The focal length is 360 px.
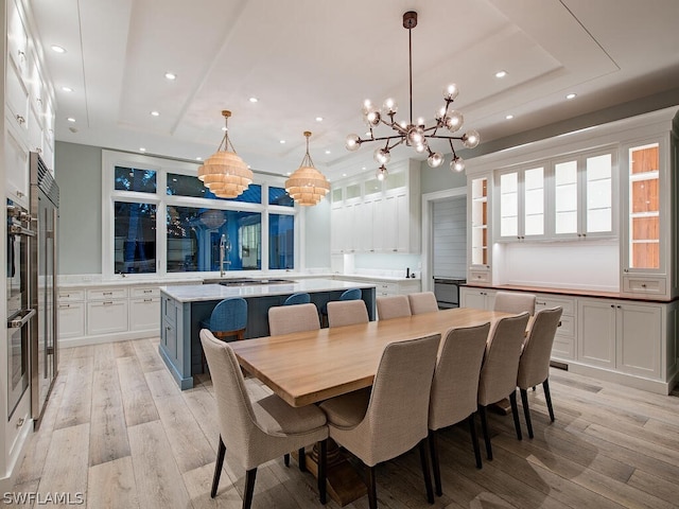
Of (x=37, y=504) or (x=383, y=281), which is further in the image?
(x=383, y=281)

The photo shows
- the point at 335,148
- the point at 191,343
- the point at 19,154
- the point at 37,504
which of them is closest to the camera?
the point at 37,504

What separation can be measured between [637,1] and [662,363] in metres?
3.08

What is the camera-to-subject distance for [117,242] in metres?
5.95

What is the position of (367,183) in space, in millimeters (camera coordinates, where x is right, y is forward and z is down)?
(564, 7125, -1416)

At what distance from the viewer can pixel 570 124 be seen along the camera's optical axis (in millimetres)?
4355

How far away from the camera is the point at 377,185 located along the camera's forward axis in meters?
6.89

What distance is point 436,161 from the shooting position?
9.53 ft

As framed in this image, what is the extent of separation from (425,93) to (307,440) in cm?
360

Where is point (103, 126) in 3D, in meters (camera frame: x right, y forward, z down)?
(-3.22, 4.85, -1.75)

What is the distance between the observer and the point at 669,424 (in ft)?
9.11

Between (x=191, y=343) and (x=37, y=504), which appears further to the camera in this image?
(x=191, y=343)

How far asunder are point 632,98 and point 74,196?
7510 mm

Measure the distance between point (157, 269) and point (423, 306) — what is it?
16.0 feet

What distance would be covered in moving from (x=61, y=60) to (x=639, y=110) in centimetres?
576

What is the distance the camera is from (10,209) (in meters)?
2.07

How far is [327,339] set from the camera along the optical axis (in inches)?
98.6

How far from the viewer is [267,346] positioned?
2338 mm

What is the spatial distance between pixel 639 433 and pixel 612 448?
1.32 feet

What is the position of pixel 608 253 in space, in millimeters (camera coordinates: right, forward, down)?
(3122, 4121, -6)

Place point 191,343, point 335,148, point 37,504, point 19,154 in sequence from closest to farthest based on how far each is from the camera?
point 37,504, point 19,154, point 191,343, point 335,148

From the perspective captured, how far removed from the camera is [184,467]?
2.25 m
